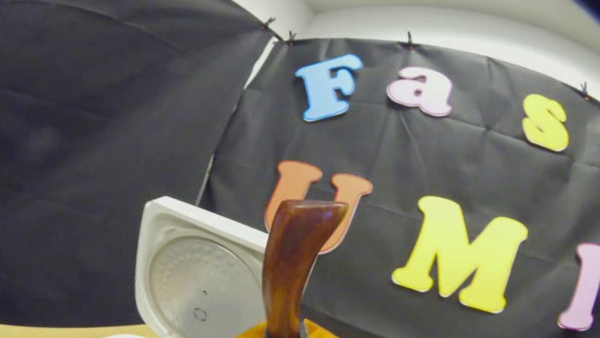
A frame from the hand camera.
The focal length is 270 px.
[request] What's the camera's distance to the wooden spoon near <289, 280>?
[reply] 9.9 cm
[request] What's the camera's distance to the point at <268, 73>?
[reply] 105.0 cm
[request] How far does the camera sit from the point at <503, 225>?
[reply] 55.5 cm
[request] Which of the two, the point at <258, 158> or the point at <343, 242>, is further from the camera?
[reply] the point at <258, 158>
[request] What is the distance between the point at <244, 116> and the point at <503, 225>, measured point to point?
[reply] 94.8 cm
[request] Measure the point at <343, 242> to the wooden spoon near <289, 280>, straight line.
[reply] 64.1 cm
[request] The point at <168, 148> — depth?
[reply] 78.9 cm
